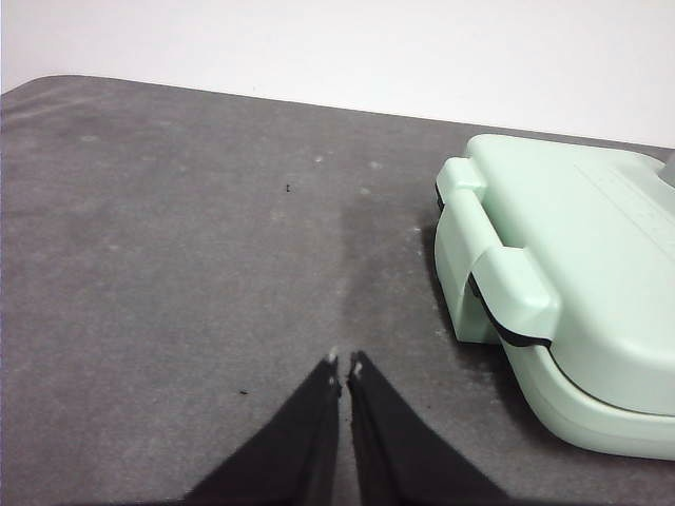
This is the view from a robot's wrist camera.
If you measured from the camera, how much farther would the point at (267, 177) be than the point at (303, 322)? Give it in mm. No need to be exact. Tell me briefly.
165mm farther.
What distance separates the point at (92, 469) from the point at (155, 413)? Give it in mm. No need to be exact. Tell me briefly.
They're about 35mm apart.
Between the point at (205, 295) and the point at (396, 302), what's the distance? Give it in mm. No need to be exact. Tell me briefly.
129mm
Quick one: depth of the point at (205, 295)? Give it in mm. No need to be exact. Tell me briefly.
Its depth is about 313mm.
